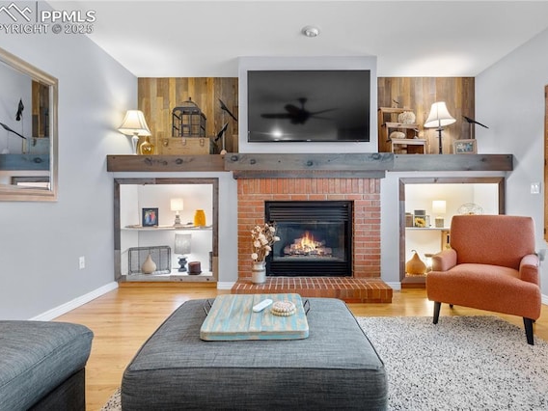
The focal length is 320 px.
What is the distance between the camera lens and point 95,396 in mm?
1608

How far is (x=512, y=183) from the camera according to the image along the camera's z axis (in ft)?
10.9

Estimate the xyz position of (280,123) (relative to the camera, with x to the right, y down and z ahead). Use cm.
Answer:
(7, -88, 345)

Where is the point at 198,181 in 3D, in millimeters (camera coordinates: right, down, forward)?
(-834, -261, 3572)

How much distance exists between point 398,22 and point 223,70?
2030 mm

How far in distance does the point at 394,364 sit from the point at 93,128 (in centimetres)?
333

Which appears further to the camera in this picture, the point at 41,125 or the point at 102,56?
the point at 102,56

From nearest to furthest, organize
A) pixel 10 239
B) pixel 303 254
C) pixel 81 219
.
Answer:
1. pixel 10 239
2. pixel 81 219
3. pixel 303 254

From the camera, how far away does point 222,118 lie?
4.13m

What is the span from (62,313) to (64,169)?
1.23 metres

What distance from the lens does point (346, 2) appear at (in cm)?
255

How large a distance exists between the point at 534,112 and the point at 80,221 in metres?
4.46

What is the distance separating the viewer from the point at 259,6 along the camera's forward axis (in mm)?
2599

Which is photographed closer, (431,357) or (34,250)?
(431,357)

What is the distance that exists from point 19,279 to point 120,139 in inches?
75.6

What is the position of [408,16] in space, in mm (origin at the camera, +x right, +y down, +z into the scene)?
(1162, -1626, 2733)

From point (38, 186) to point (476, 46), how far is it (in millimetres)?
4214

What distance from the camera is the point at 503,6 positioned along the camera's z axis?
8.41ft

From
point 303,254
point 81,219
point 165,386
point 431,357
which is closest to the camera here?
point 165,386

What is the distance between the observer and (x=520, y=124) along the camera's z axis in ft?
10.6

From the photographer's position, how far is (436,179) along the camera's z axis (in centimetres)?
348

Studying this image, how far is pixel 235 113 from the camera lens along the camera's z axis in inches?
163

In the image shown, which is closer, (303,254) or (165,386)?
(165,386)
